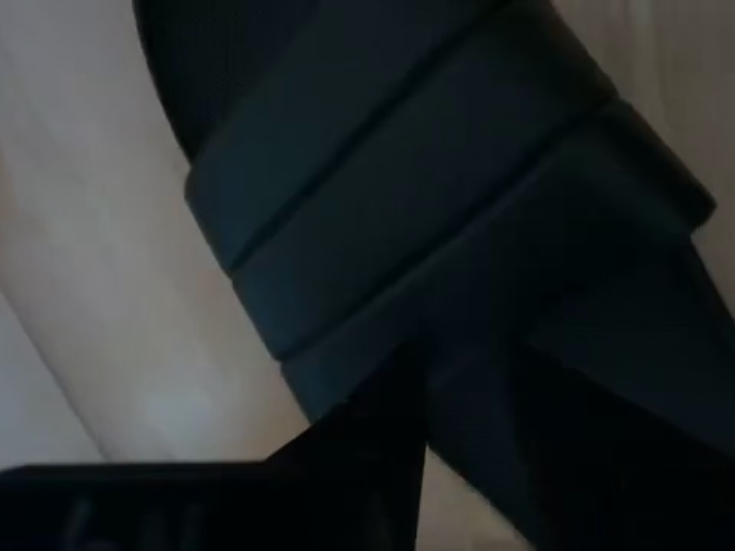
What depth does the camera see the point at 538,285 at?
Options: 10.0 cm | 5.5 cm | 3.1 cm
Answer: 10.0 cm
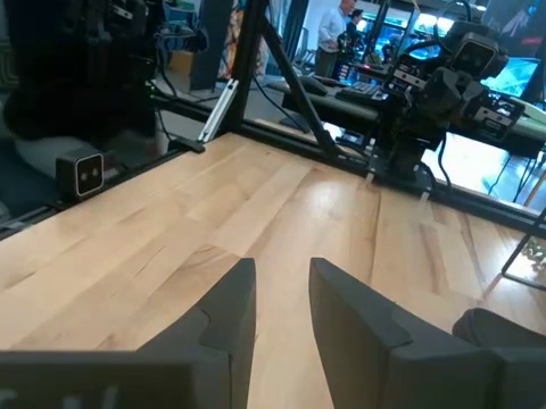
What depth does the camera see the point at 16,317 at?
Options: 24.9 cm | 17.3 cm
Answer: 24.9 cm
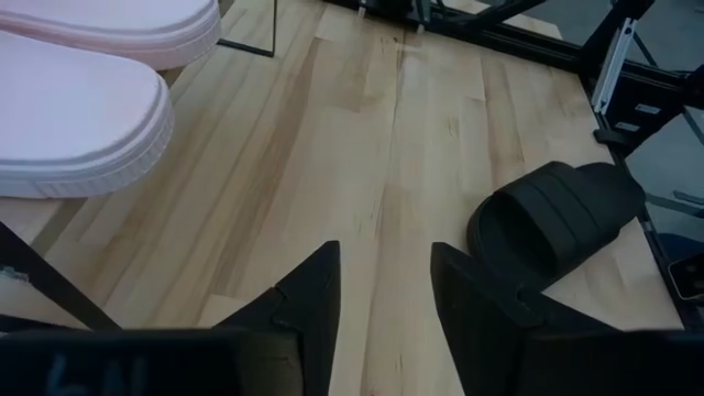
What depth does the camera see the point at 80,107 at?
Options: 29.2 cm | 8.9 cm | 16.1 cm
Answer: 16.1 cm
